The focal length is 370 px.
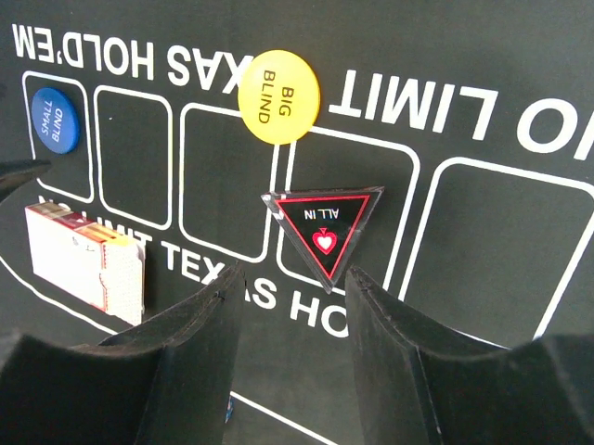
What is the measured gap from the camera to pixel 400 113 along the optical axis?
17.8cm

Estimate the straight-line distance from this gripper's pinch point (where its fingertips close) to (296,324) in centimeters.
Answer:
10.6

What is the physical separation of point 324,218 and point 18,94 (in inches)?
10.84

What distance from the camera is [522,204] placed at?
0.168m

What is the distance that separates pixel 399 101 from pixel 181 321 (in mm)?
144

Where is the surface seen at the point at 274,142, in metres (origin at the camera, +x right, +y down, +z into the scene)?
(-0.013, -0.048, 0.207)

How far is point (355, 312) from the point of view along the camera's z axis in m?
0.120

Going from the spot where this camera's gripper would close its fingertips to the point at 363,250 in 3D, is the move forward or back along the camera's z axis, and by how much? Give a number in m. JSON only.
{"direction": "forward", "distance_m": 0.059}

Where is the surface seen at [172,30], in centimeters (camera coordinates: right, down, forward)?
(-7.5, -11.7, 21.5)

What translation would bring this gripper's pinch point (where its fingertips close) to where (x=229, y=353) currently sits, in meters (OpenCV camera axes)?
(-0.020, 0.021, -0.033)

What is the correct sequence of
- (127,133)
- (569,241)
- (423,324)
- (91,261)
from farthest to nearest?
(91,261)
(127,133)
(569,241)
(423,324)

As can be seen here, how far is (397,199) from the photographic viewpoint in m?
0.191

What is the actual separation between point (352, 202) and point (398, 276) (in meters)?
0.050

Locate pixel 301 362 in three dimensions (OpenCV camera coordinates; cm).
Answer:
(0.3, 9.5, 25.3)

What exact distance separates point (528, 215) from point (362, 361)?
116 mm

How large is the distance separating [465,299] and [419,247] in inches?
1.46

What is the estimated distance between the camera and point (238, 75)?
207 millimetres

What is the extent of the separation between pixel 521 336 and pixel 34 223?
0.358 metres

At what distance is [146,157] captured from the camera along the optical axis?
0.834 feet

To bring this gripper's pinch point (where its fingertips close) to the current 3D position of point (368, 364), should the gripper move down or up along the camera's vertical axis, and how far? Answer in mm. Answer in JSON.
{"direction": "down", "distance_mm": 18}

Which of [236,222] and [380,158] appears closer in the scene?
[380,158]

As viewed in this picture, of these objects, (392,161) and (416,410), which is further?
(392,161)

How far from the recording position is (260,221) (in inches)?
9.10

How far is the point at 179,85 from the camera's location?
0.225m

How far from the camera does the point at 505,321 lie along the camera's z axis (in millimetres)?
187

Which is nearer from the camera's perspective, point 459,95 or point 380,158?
point 459,95

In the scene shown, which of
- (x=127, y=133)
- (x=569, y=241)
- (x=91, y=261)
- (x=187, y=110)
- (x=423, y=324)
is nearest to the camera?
(x=423, y=324)
